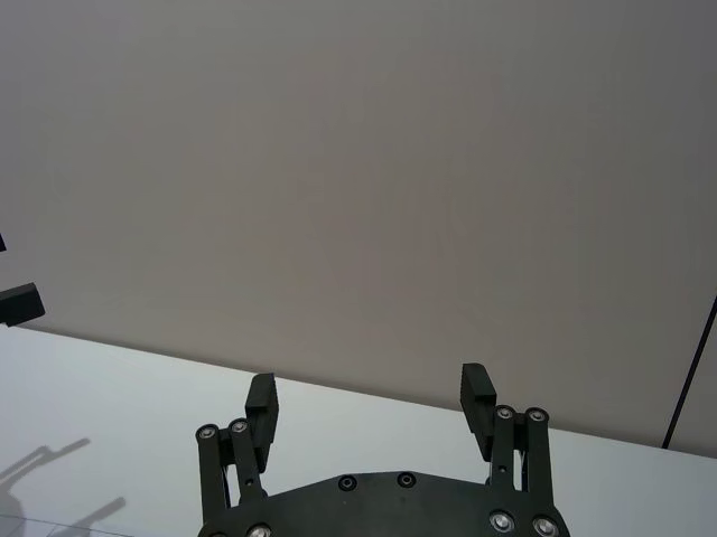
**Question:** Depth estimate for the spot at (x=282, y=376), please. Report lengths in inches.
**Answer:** Around 19 in.

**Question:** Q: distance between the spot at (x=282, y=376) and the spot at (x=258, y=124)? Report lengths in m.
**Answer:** About 0.26 m, straight-line.

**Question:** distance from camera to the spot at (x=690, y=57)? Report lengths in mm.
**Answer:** That's 318 mm.

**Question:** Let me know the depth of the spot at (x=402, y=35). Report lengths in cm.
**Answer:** Roughly 35 cm.

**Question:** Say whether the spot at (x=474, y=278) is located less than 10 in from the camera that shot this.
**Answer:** No.

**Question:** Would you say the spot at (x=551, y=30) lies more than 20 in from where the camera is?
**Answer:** No.

